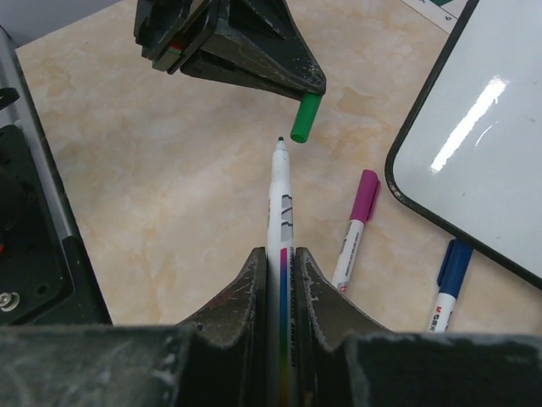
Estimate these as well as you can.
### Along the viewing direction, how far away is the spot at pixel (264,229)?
26.2 cm

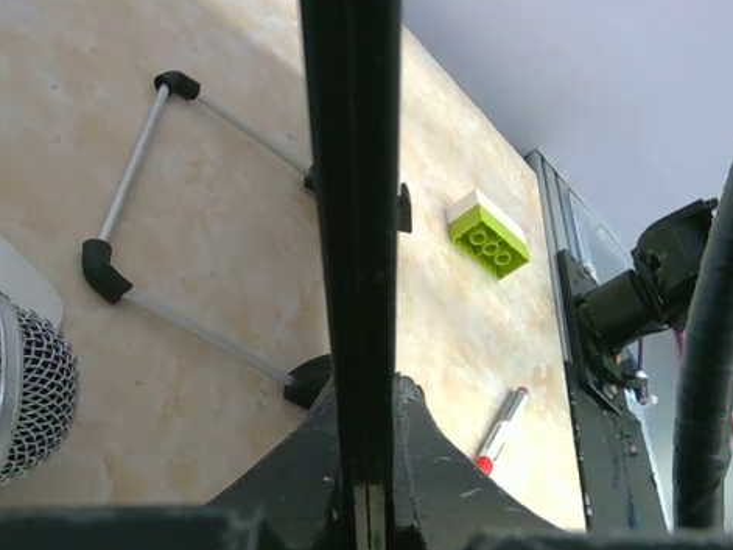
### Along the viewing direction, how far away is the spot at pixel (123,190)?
29.1 cm

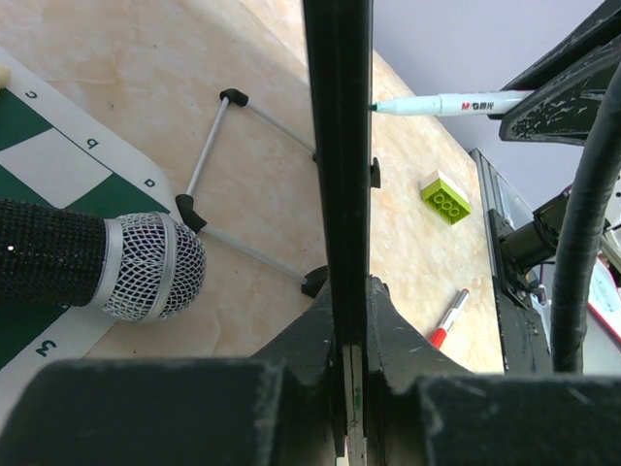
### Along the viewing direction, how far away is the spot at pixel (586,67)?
16.7 cm

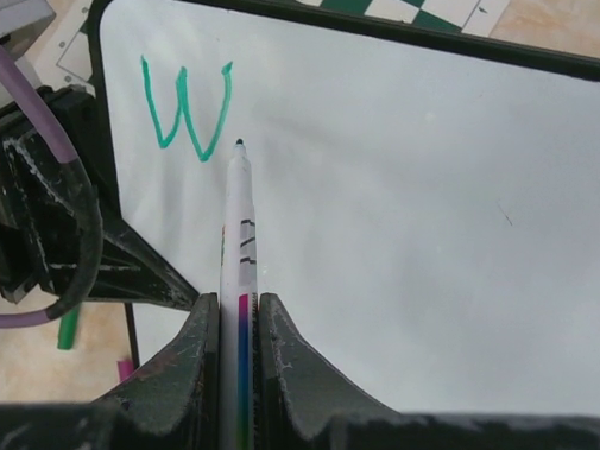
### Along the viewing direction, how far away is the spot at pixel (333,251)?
25.5 cm

